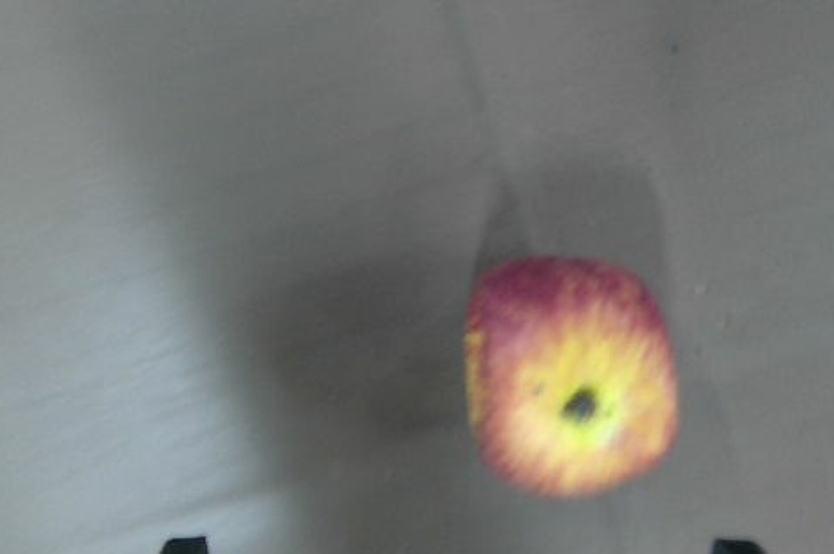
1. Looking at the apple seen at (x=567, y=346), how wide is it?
2.4 in
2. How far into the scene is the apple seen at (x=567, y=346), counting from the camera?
9.2 in
